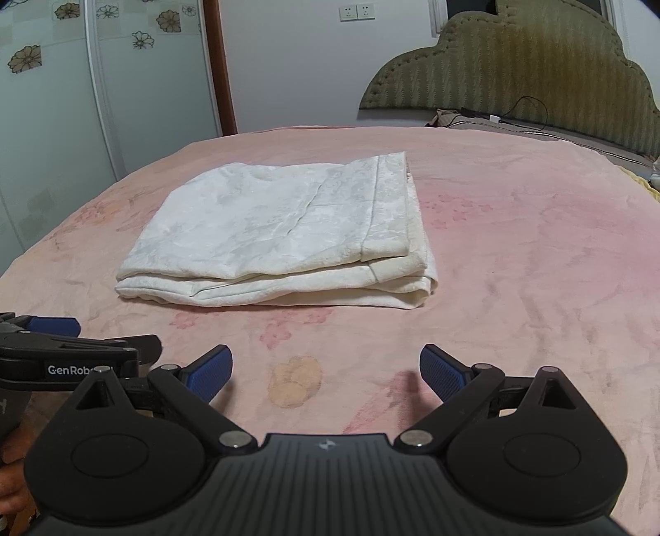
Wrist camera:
**Okay, the green padded headboard at pixel (515, 69) versus pixel (433, 192): which one's closer to the camera? Use a full sentence.**
Of the two, the green padded headboard at pixel (515, 69) and pixel (433, 192), the one nearest the camera is pixel (433, 192).

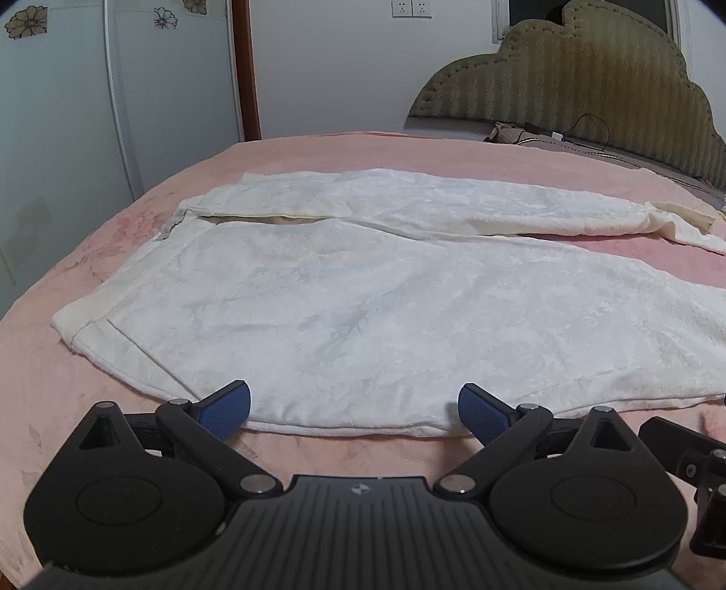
**Okay, pixel (402, 363) versus the olive padded headboard at pixel (569, 80): which one's closer to the camera? Use a full sentence.**
Of the two, pixel (402, 363) and the olive padded headboard at pixel (569, 80), the one nearest the camera is pixel (402, 363).

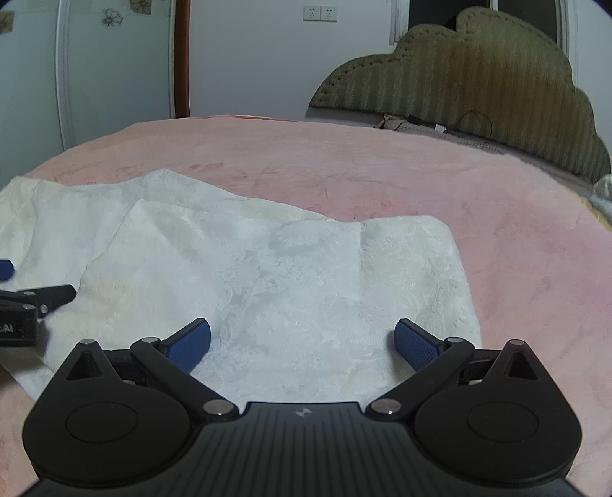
**Okay, pixel (421, 32) versus pixel (457, 312): which one's closer to the camera? Use a full sentence.**
Of the two, pixel (421, 32) and pixel (457, 312), the one nearest the camera is pixel (457, 312).

